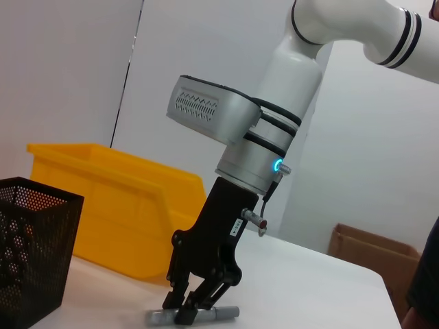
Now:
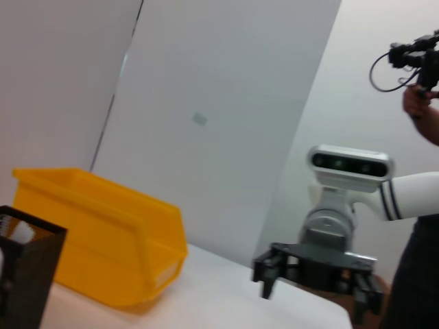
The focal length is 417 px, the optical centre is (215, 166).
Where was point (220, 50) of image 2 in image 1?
[234, 12]
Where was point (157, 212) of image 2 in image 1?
[178, 182]
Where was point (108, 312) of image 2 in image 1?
[134, 284]
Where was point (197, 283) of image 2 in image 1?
hidden
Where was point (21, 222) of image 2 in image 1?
[34, 192]
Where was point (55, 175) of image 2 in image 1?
[71, 149]
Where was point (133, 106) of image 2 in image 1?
[148, 80]
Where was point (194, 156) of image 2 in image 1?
hidden
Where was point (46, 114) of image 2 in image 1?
[59, 90]
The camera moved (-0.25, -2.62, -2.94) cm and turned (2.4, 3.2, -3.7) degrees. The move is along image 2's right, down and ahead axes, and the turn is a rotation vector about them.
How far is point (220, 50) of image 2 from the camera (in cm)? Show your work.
In image 1: (234, 12)
Lens distortion: small
Corrected for the turn = (234, 12) rotated by (-2.4, -3.2, 3.7) degrees = (220, 33)
Disparity in y = 33 - 50 = -17 px
Pixels from centre = 33 - 166 = -133 px
Depth = (focal length · move down - pixels from centre · move ahead) / disparity = (417 · (-2.62) - (-133) · (-2.94)) / (-17) = (-1092.54 - 391.02) / (-17) = -1483.56 / (-17) = 87.3 cm
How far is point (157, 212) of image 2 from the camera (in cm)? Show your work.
In image 1: (178, 182)
Lens distortion: small
Corrected for the turn = (178, 182) rotated by (-2.4, -3.2, 3.7) degrees = (153, 196)
Disparity in y = 196 - 212 = -16 px
Pixels from centre = 196 - 166 = 30 px
Depth = (focal length · move down - pixels from centre · move ahead) / disparity = (417 · (-2.62) - 30 · (-2.94)) / (-16) = (-1092.54 - (-88.2)) / (-16) = -1004.34 / (-16) = 62.8 cm
